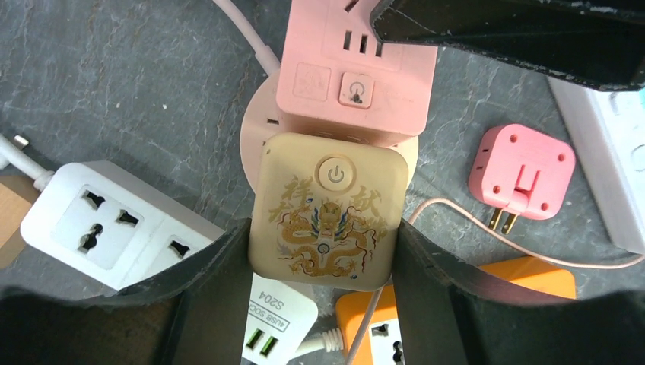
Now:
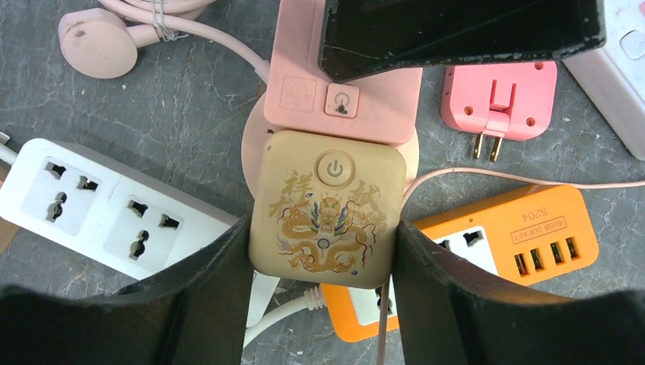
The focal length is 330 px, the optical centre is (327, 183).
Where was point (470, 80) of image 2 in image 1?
[503, 161]
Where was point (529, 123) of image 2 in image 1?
[543, 208]
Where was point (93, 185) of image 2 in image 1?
[133, 220]
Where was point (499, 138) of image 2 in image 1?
[514, 215]
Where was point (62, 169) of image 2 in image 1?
[100, 200]
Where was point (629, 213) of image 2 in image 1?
[597, 287]
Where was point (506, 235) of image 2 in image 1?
hidden
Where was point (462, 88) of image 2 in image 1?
[495, 167]
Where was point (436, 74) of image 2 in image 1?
[470, 144]
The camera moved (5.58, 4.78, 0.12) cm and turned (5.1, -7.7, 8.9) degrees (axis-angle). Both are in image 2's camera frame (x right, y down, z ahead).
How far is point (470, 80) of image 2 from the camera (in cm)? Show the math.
Match in image 1: (503, 161)
Lens distortion: small
Without the rotation = (503, 161) rotated by (-5.1, 7.7, -8.9) degrees = (559, 157)
Disparity in x = 559 - 470 = 89 px
Pixels from centre = 559 - 327 = 232 px
Depth = (focal length * move right - pixels from centre * move ahead) / disparity = (330 * 5.58 - 232 * 0.12) / 89 = (1841.4 - 27.84) / 89 = 1813.56 / 89 = 20.4 cm
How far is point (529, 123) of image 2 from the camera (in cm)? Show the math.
Match in image 1: (543, 208)
Lens distortion: small
Without the rotation = (543, 208) rotated by (-5.1, 7.7, -8.9) degrees = (618, 201)
Disparity in x = 618 - 529 = 89 px
Pixels from centre = 618 - 327 = 291 px
Depth = (focal length * move right - pixels from centre * move ahead) / disparity = (330 * 5.58 - 291 * 0.12) / 89 = (1841.4 - 34.92) / 89 = 1806.48 / 89 = 20.3 cm
